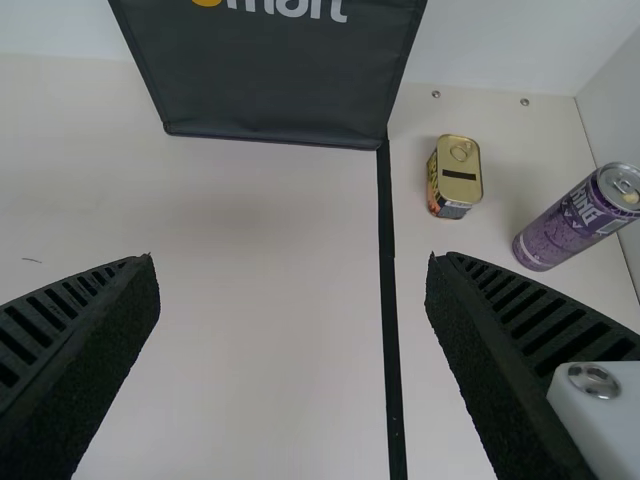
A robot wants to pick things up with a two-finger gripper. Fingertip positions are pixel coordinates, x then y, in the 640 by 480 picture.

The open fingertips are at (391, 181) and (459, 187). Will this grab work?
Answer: No

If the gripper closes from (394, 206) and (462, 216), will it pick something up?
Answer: No

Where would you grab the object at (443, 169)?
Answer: [[417, 189], [484, 200]]

